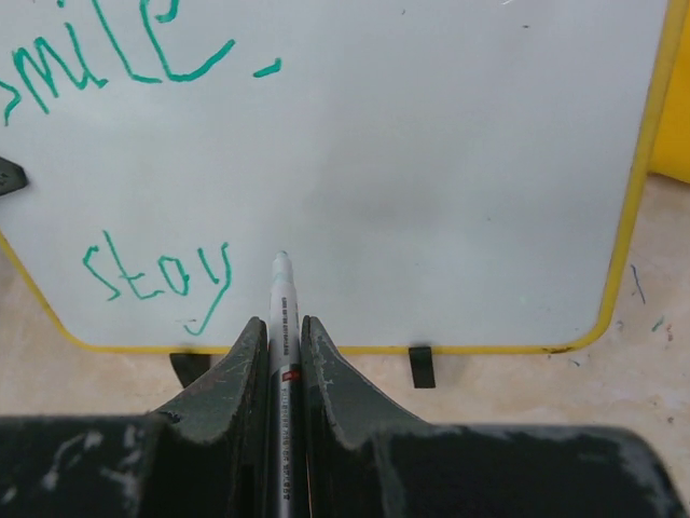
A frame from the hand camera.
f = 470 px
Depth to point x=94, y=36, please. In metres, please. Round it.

0.19 metres

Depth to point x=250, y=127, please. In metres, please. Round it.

0.21 metres

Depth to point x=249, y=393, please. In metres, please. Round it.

0.09 metres

